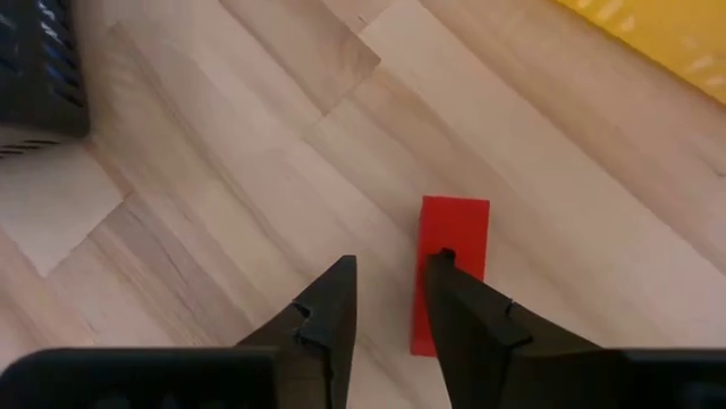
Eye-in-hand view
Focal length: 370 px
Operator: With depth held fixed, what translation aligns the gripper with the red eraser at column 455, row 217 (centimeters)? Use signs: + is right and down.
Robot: [1.7, -1.5]
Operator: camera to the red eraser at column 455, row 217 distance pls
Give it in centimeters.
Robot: 10.6
